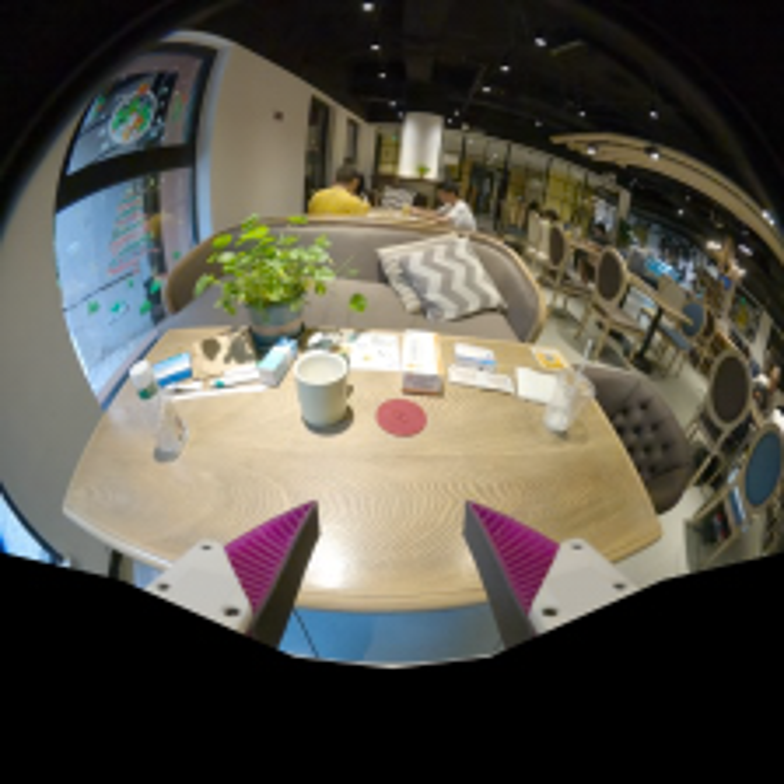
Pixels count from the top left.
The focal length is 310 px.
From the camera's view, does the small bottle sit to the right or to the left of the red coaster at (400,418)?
Left
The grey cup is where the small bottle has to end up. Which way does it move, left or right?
Right
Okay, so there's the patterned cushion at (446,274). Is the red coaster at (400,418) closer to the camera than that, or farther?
Closer
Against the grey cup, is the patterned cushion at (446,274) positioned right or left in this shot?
Right
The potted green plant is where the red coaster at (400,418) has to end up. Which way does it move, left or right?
Left
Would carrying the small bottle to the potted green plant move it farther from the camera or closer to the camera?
Farther
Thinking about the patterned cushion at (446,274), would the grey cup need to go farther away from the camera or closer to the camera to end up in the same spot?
Farther
